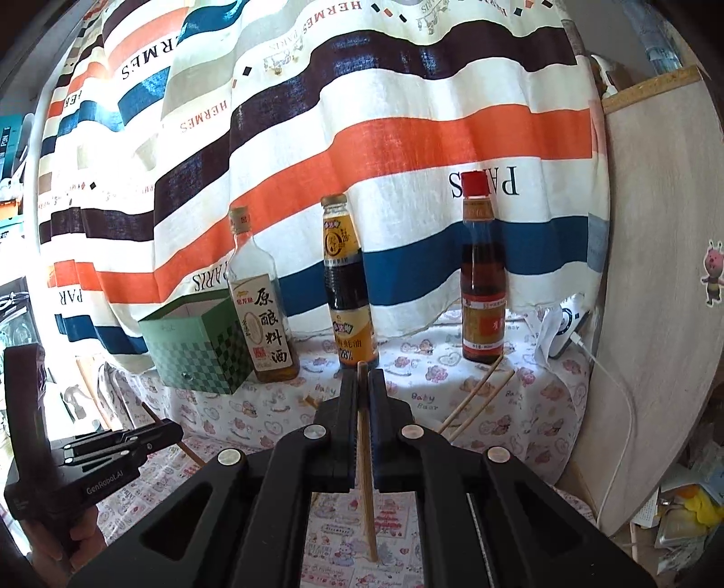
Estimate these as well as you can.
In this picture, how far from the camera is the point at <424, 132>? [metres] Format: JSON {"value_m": 0.276}
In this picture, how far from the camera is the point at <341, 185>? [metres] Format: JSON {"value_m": 0.324}
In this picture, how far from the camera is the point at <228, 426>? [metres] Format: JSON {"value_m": 0.425}
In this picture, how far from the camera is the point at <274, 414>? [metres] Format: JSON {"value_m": 0.393}
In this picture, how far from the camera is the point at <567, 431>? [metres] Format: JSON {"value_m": 0.322}
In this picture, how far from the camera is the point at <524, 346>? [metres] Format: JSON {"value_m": 0.374}
